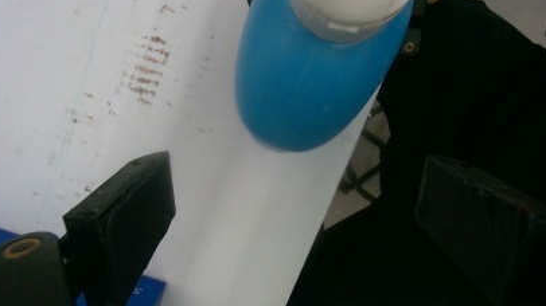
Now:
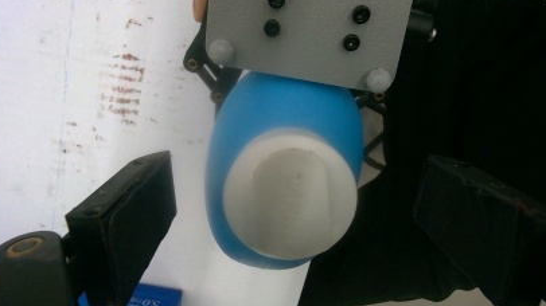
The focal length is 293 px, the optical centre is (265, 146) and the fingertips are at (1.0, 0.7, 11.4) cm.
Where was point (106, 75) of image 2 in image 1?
[132, 54]
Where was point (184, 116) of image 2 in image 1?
[200, 104]
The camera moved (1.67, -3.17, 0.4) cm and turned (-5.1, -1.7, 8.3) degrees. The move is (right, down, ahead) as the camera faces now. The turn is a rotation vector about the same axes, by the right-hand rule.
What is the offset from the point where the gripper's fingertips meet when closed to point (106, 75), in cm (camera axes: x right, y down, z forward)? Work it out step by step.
Match in image 1: (132, 54)
Lens distortion: small
Corrected for the turn = (132, 54) rotated by (5.1, 1.7, -8.3) degrees = (125, 46)
Shift in y = 46 - 75 = -29 px
Pixels from centre = 46 - 146 = -100 px
Depth = (focal length * move down - pixels from centre * move ahead) / shift = (293 * (-3.17) - (-100) * 0.4) / (-29) = (-928.81 - (-40)) / (-29) = -888.81 / (-29) = 30.6 cm
Right of the camera = (x - centre x) * depth / focal length = (106 - 265) * 30.6 / 293 = -16.6 cm
Down from the camera = (y - centre y) * depth / focal length = (75 - 146) * 30.6 / 293 = -7.4 cm
Offset = (right, down, depth) - fingertips = (-16.6, -7.4, 30.6) - (1.0, 0.7, 11.4) = (-17.6, -8.1, 19.2) cm
Between the fingers? no
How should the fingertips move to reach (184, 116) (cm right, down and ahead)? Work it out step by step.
Match in image 1: (200, 104)
Lens distortion: small
Corrected for the turn = (200, 104) rotated by (5.1, 1.7, -8.3) degrees = (201, 87)
Shift in y = 87 - 116 = -29 px
Pixels from centre = 87 - 146 = -59 px
Depth = (focal length * move down - pixels from centre * move ahead) / shift = (293 * (-3.17) - (-59) * 0.4) / (-29) = (-928.81 - (-23.6)) / (-29) = -905.21 / (-29) = 31.2 cm
Right of the camera = (x - centre x) * depth / focal length = (184 - 265) * 31.2 / 293 = -8.6 cm
Down from the camera = (y - centre y) * depth / focal length = (116 - 146) * 31.2 / 293 = -3.2 cm
Offset = (right, down, depth) - fingertips = (-8.6, -3.2, 31.2) - (1.0, 0.7, 11.4) = (-9.6, -3.9, 19.8) cm
Between the fingers? no
